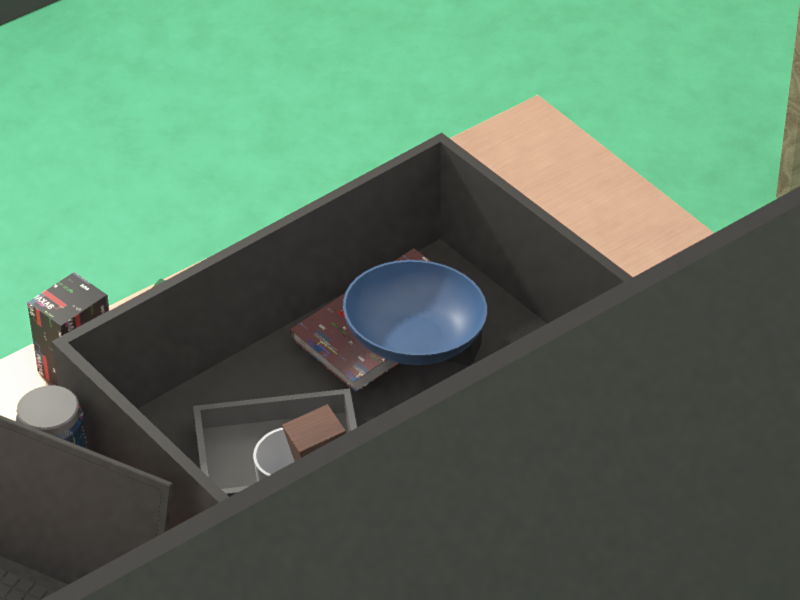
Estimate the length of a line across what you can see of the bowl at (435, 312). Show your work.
Real span ≈ 17.4 cm
Edge pixels: (344, 312), (486, 312)
Span in the image = 486 - 344 = 142 px
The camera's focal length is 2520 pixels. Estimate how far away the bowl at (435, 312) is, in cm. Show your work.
Distance from the camera = focal length · real span / span in the image = 2520 · 17.4 / 142 = 308.8 cm
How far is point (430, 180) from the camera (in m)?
3.250
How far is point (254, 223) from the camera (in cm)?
440.9
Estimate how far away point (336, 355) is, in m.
3.117
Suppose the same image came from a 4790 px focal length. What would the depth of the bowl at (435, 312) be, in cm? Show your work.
Distance from the camera = focal length · real span / span in the image = 4790 · 17.4 / 142 = 586.9 cm
